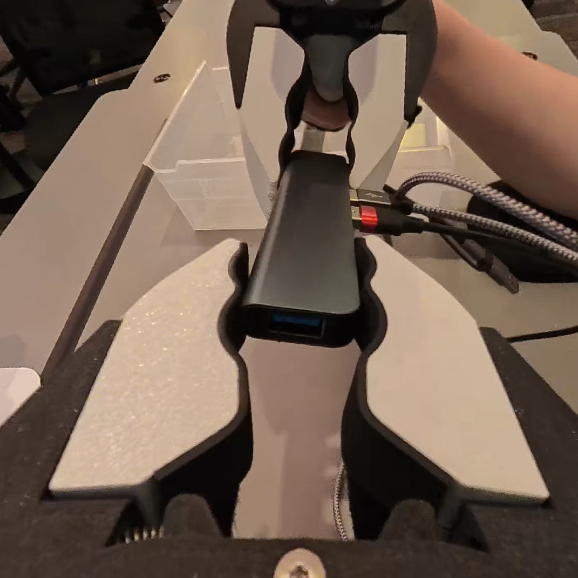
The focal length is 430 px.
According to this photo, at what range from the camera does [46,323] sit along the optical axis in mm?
454

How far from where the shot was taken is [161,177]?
0.428 m

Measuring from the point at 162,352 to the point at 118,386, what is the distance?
10 millimetres

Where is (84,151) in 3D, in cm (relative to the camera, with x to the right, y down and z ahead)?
(-30.8, -21.0, 66.1)

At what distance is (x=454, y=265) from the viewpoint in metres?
0.399

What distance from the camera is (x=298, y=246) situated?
117mm

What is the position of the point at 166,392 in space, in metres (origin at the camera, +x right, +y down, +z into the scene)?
(-0.021, 0.018, 0.078)

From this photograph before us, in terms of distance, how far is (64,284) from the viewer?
0.486 m

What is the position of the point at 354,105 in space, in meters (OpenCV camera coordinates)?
(0.031, -0.087, 0.199)

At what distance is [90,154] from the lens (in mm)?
651

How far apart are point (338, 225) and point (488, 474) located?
0.082 m

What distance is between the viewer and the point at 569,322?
345 mm

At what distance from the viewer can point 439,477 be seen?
6.4 centimetres

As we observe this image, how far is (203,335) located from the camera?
0.297 feet
